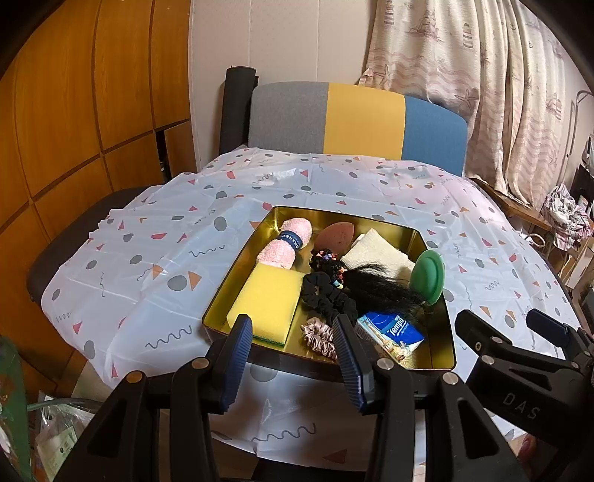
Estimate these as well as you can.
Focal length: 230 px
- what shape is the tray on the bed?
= rectangular with raised sides
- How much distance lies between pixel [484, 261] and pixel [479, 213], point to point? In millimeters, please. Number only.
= 240
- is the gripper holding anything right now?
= no, the black grippers in view look open and empty.
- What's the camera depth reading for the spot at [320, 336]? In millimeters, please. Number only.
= 258
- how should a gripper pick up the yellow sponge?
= squeeze it gently by its sides
